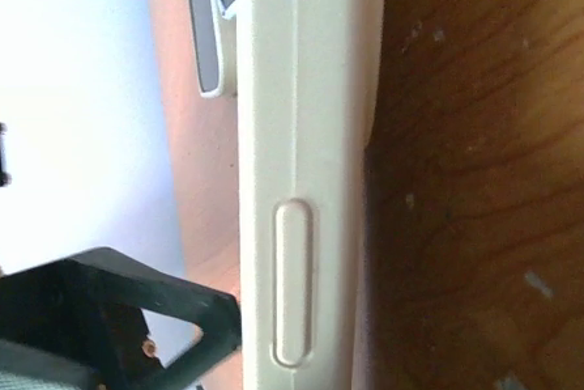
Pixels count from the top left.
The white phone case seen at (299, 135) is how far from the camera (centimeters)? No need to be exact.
The depth is 5cm.
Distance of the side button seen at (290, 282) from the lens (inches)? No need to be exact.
About 2in.
